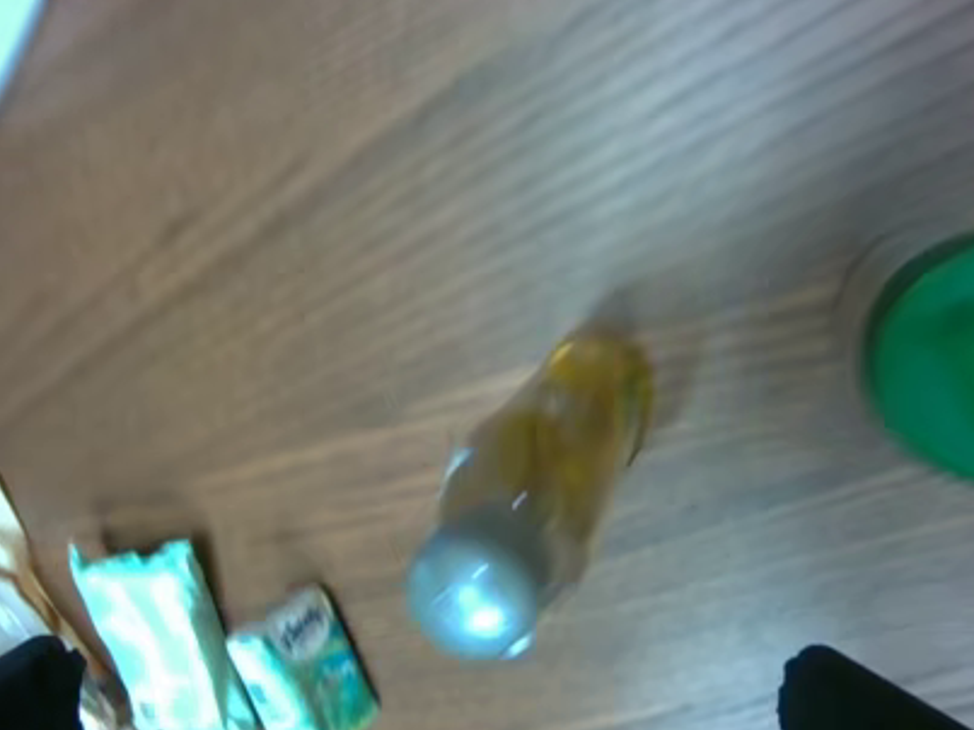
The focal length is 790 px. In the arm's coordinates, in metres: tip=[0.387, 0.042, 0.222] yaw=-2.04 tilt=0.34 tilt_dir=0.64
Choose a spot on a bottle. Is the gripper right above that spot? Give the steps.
Bottle: at (537, 467)
Where the gripper would land: (635, 330)
Error right in the picture: about -0.012 m
Error up in the picture: about -0.015 m
Picture right, in the arm's axes = (cos(yaw), sin(yaw)) = (cos(-2.04), sin(-2.04)) = (-0.452, -0.892)
Picture up, in the arm's axes = (-sin(yaw), cos(yaw)) = (0.892, -0.452)
Move = error right * picture right + error up * picture up = -0.012 * (-0.452, -0.892) + (-0.015) * (0.892, -0.452) = (-0.008, 0.017) m
Target = tip + move = (0.387, 0.042) + (-0.008, 0.017) = (0.379, 0.059) m
Distance to move = sqrt((-0.008)^2 + 0.017^2) = 0.019 m
Lined up (within 0.02 m)? 0.019 < 0.02, so yes
